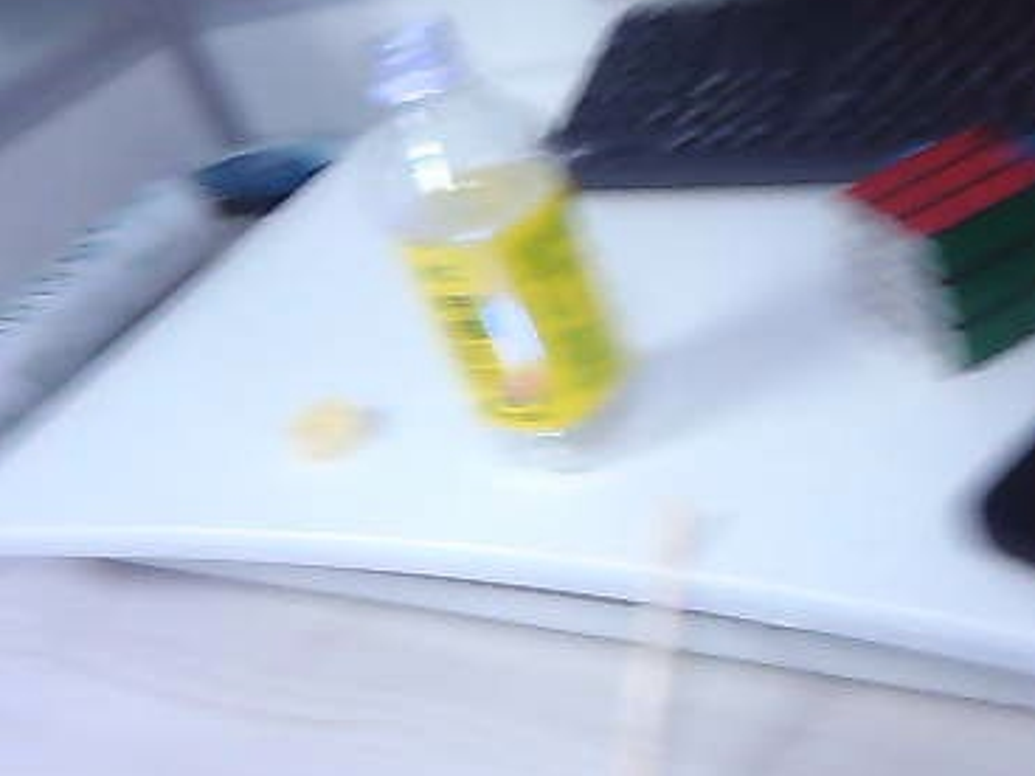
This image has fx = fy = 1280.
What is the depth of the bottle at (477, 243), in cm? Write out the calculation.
True span: about 6.1 cm
Edge pixels: (411, 271), (570, 205)
Apparent span = sqrt((570 - 411)^2 + (271 - 205)^2) = 172 px
Depth = focal length * true span / apparent span = 1280 * 6.1 / 172 = 45.4 cm
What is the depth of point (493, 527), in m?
0.481
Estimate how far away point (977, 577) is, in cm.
37.9
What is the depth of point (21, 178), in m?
0.938
